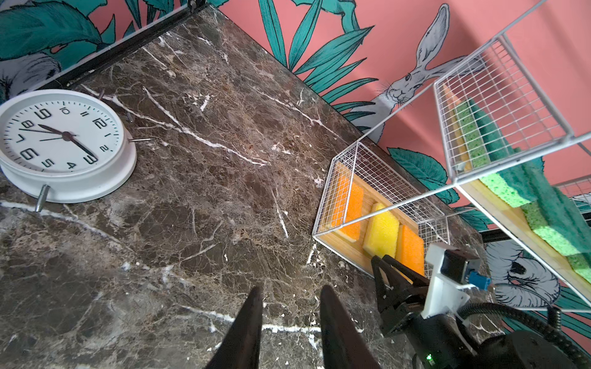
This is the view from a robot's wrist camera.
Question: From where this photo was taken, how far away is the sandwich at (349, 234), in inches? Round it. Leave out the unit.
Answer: not in this picture

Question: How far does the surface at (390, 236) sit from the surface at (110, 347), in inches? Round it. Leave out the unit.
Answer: 19

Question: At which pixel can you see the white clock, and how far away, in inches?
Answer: (61, 140), 9 inches

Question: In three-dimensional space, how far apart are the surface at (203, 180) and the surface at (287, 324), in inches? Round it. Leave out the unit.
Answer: 9

